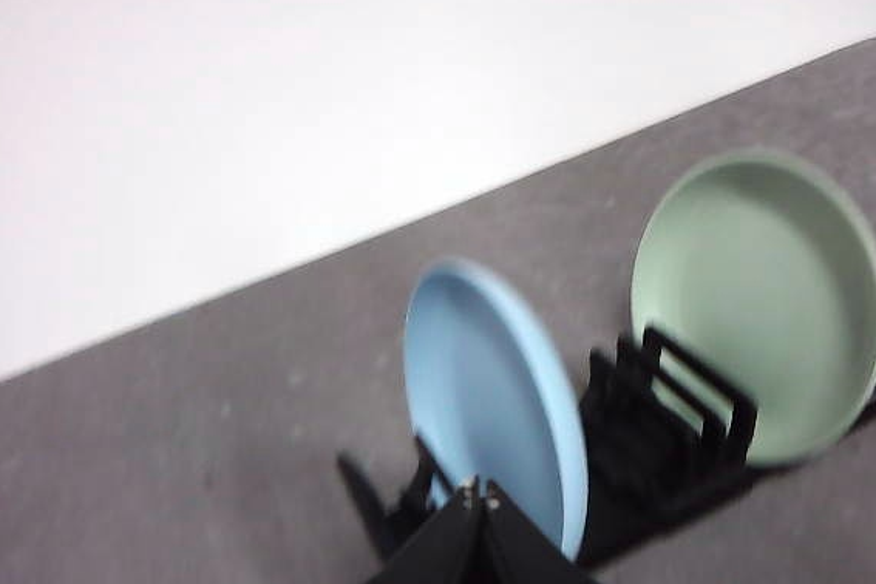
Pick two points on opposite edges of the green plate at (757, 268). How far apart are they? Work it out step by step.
True size ≈ 18.7 cm
Edge pixels: (673, 187), (864, 402)
Size in the image = √((864 - 673)² + (402 - 187)²) = 288 px
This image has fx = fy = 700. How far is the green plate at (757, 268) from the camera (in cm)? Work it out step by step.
Depth = focal length × true size / size in the image = 700 × 18.7 / 288 = 45.5 cm
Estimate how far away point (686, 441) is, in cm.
43.0
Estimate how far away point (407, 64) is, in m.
0.758
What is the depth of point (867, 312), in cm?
41.4
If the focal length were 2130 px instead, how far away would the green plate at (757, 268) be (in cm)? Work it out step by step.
Depth = focal length × true size / size in the image = 2130 × 18.7 / 288 = 138.3 cm
